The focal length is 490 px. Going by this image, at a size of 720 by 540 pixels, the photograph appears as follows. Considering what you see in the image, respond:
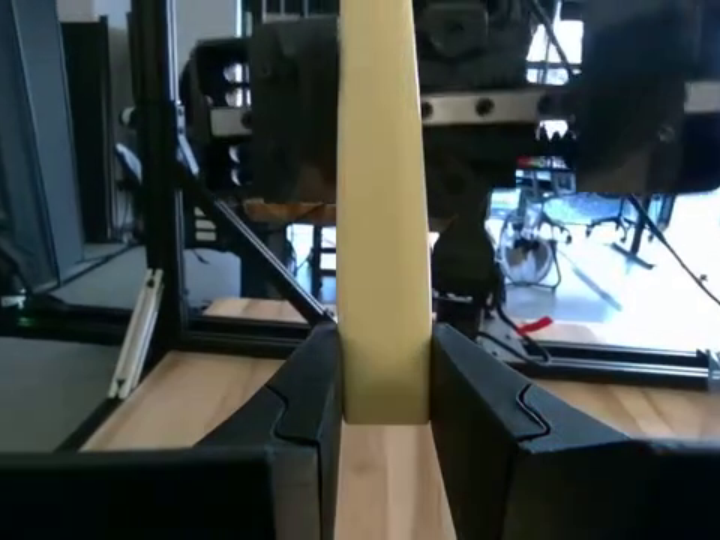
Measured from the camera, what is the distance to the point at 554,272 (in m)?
3.525

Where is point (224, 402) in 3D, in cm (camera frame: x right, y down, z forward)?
(-14.3, 13.9, 50.8)

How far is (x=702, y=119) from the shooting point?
6.15 inches

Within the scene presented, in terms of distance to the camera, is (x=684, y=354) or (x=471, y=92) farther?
(x=684, y=354)

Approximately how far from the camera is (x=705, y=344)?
66.1 cm

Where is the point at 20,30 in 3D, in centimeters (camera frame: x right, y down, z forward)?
(-189.6, -133.4, 263.0)

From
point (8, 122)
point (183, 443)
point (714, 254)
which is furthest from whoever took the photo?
point (714, 254)

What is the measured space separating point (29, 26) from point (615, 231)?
4.494 metres

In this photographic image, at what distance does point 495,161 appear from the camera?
17.7 centimetres

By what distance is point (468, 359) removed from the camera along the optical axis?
0.086 meters

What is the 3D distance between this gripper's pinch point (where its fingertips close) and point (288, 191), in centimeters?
7.3

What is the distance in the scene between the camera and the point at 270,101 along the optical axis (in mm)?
154

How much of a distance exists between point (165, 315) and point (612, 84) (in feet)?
1.806

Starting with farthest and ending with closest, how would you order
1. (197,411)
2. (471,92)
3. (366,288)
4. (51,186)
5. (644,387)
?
1. (51,186)
2. (644,387)
3. (197,411)
4. (471,92)
5. (366,288)

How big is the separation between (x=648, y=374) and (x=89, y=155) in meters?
3.721

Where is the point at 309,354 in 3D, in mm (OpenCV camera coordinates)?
(-9, 15, 87)

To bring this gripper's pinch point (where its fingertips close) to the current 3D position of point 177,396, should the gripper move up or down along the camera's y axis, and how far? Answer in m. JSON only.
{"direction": "down", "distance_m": 0.117}

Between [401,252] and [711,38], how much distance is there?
134 mm

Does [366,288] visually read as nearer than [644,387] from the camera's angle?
Yes

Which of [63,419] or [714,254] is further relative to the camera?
[714,254]

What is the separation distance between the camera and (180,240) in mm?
566

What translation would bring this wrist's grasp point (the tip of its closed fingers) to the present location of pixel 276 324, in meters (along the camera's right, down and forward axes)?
(-0.119, 0.055, 0.538)

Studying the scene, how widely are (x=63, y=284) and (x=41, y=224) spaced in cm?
38.5

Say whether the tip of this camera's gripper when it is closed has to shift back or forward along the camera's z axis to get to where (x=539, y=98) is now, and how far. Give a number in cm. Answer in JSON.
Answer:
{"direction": "forward", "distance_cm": 5.3}

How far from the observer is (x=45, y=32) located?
2867 mm

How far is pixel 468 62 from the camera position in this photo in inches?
6.71

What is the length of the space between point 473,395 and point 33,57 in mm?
3527
